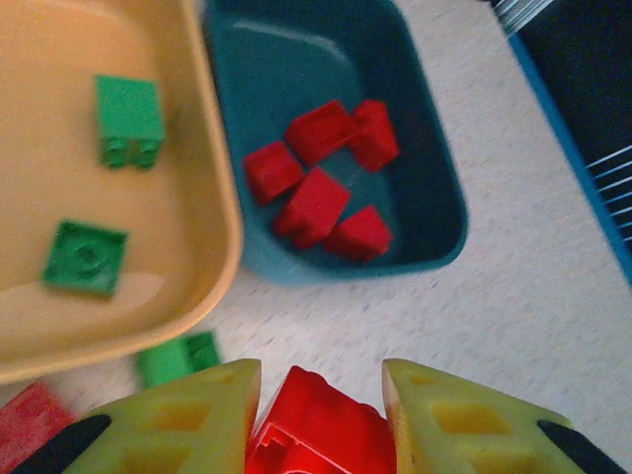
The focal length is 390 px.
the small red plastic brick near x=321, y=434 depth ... 3.2 inches
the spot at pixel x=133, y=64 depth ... 9.9 inches
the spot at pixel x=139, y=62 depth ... 10.0 inches
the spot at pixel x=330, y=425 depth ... 3.4 inches
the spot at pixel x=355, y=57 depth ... 13.6 inches
